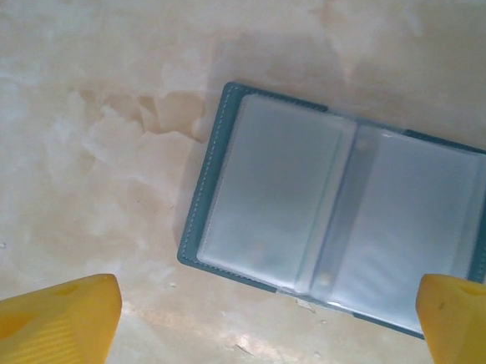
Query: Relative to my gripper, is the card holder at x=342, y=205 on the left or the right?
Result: Going by the photo, right.
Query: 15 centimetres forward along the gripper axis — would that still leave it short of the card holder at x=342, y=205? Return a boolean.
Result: false
